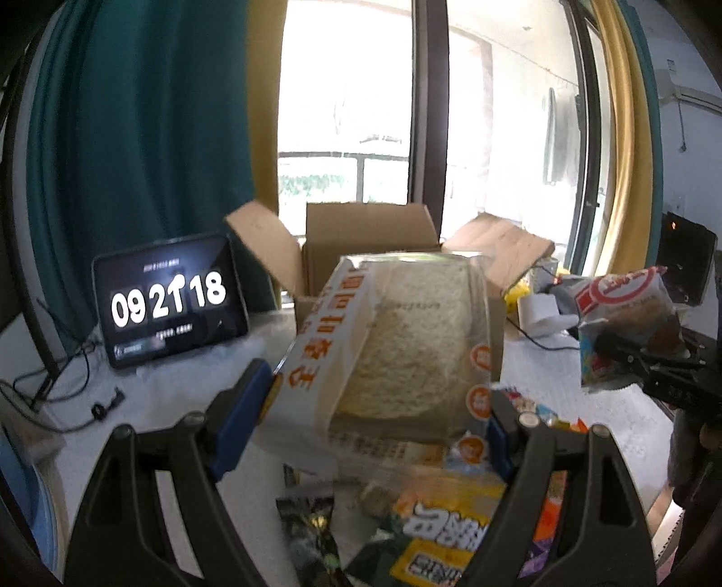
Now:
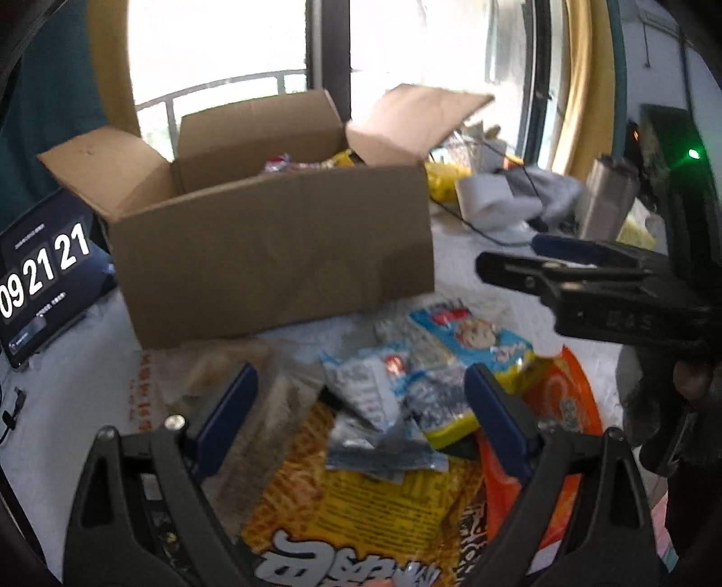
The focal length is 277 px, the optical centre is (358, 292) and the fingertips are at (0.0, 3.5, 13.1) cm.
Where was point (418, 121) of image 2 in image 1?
[500, 256]
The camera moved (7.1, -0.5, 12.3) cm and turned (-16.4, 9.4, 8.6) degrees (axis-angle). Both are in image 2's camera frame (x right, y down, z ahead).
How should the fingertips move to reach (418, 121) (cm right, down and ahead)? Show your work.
Same point in image 1: (500, 256)
Lens distortion: too large to triangulate
Estimated depth ≈ 25.2 cm
Right of the camera ≈ 6.5 cm
Down from the camera ≈ -18.4 cm
From the fingertips = (right, down, depth) − fingertips = (6.5, -18.4, 25.2) − (0.0, 3.5, 13.1) = (6.5, -21.9, 12.1) cm
If I closed now, would that point be between the fingertips? no
